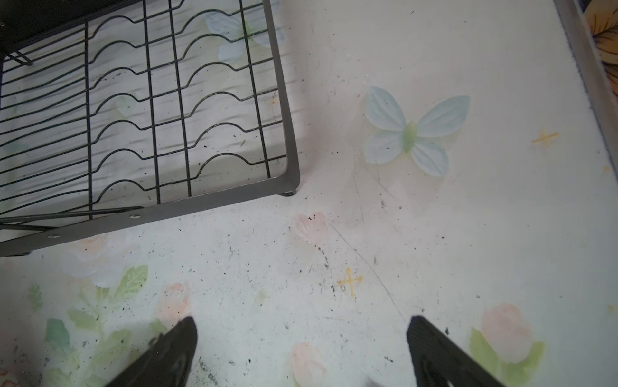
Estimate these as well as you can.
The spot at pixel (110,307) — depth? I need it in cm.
About 26cm.
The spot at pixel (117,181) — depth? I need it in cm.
About 27cm.
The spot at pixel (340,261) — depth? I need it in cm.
About 22cm.
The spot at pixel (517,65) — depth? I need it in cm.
About 22cm.
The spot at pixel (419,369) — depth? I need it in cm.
About 8cm.
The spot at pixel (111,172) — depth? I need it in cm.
About 27cm.
